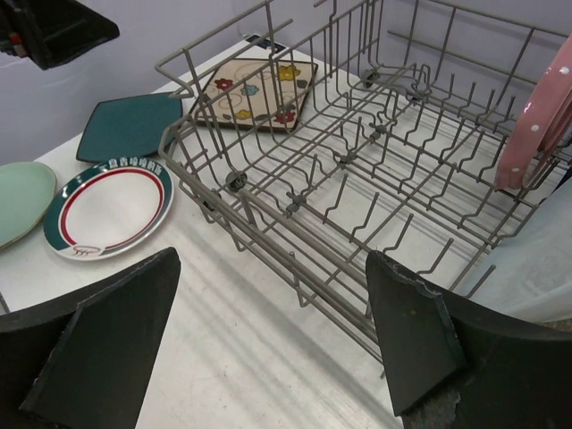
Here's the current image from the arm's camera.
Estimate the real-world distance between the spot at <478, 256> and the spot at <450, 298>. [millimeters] 375 millimeters
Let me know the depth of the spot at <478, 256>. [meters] 0.418 meters
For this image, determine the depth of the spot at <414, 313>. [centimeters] 9.7 centimeters
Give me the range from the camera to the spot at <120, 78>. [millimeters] 718 millimeters
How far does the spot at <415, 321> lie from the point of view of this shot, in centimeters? 9.6 centimeters
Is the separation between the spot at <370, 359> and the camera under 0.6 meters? yes
